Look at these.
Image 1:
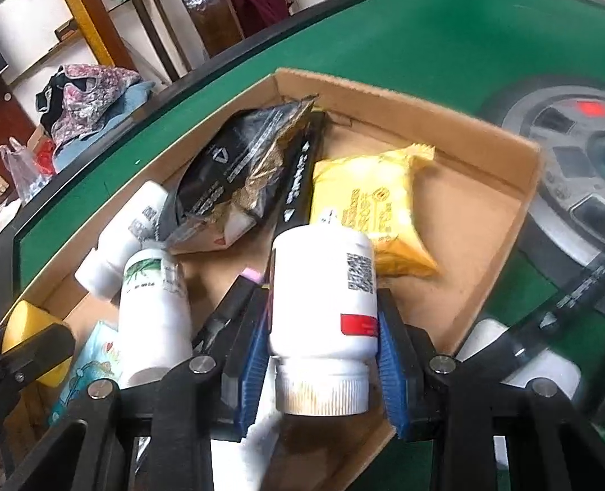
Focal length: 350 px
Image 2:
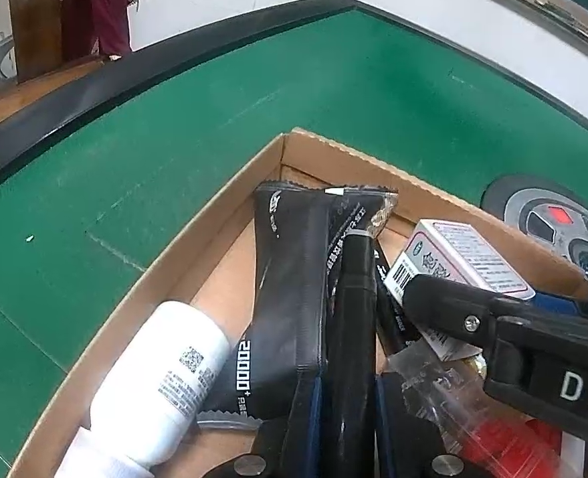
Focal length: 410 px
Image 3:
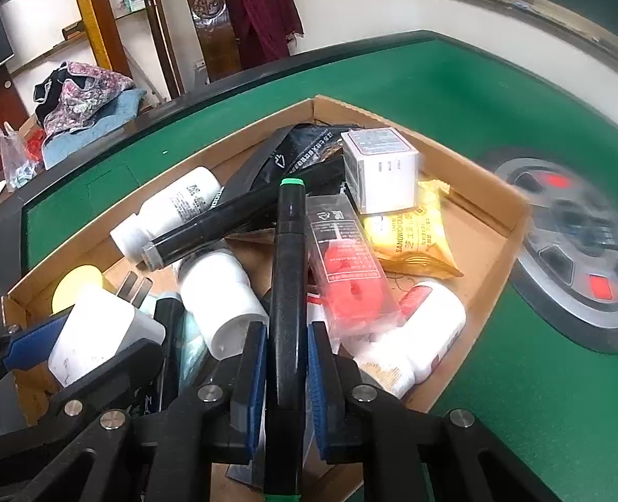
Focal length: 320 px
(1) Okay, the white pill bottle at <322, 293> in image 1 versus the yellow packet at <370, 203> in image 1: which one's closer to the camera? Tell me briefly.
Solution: The white pill bottle, it seems.
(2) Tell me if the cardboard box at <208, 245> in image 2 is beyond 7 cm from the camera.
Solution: yes
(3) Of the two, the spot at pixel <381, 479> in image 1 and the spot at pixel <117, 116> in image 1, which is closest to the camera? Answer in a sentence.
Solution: The spot at pixel <381, 479> in image 1 sits closer.
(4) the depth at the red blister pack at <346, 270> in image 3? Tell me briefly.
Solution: Looks like 14.1 cm.
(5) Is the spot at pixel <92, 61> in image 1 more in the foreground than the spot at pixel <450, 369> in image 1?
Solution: no
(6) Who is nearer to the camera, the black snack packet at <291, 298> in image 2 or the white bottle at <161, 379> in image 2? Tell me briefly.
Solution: The white bottle, I think.
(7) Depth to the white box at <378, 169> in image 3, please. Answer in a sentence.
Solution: That's 16.4 cm.
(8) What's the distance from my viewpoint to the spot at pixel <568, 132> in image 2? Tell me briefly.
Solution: Looks like 46.6 cm.
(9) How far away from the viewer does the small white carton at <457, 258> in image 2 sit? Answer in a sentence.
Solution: The small white carton at <457, 258> in image 2 sits about 14.2 cm away.
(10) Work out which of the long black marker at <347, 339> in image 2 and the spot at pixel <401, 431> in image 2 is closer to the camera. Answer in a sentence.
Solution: It looks like the spot at pixel <401, 431> in image 2 is nearer.
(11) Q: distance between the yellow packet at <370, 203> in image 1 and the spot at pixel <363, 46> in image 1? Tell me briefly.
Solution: 24.4 cm
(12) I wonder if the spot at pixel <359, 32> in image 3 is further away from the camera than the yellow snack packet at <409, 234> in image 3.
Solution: yes
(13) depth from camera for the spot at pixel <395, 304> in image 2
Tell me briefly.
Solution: About 16.3 cm from the camera.
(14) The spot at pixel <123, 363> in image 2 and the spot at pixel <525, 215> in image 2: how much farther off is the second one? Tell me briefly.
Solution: Roughly 16.1 cm.
